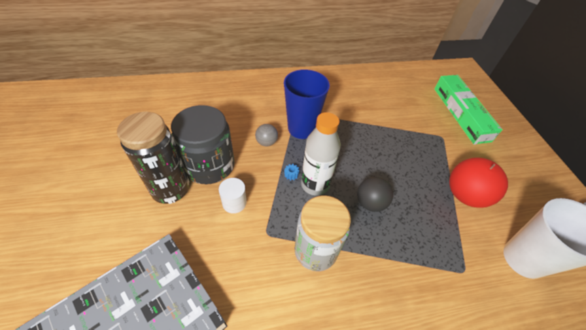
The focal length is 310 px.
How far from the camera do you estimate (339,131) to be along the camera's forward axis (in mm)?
617

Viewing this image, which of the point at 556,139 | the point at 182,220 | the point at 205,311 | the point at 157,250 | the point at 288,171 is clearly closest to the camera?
the point at 205,311

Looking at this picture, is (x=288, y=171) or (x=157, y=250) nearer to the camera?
(x=157, y=250)

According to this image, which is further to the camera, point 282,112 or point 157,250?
point 282,112

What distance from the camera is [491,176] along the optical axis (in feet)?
1.546

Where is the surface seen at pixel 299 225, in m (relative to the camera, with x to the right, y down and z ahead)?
(0.008, 0.076, 0.386)

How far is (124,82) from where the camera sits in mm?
673

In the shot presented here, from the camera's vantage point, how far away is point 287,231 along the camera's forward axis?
0.479 meters

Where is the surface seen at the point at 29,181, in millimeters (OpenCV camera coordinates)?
(-438, 28, 509)

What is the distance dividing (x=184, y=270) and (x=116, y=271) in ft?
0.289

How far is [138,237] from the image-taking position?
0.461 meters

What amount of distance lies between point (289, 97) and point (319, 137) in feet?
0.423

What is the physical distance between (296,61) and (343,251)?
2.093 ft

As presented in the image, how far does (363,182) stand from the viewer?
0.492 m

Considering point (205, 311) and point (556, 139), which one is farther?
point (556, 139)

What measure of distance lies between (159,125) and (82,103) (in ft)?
1.156

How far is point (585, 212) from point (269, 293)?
43.9 centimetres

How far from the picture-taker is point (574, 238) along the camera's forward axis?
16.85 inches

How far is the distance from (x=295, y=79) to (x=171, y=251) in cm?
35.2

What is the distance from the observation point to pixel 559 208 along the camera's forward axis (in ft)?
1.389

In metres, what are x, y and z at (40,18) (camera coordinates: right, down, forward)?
(-0.589, -0.341, 0.715)

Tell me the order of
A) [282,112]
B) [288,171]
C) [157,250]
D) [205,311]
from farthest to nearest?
[282,112], [288,171], [157,250], [205,311]

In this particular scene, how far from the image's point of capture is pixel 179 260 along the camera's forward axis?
413mm
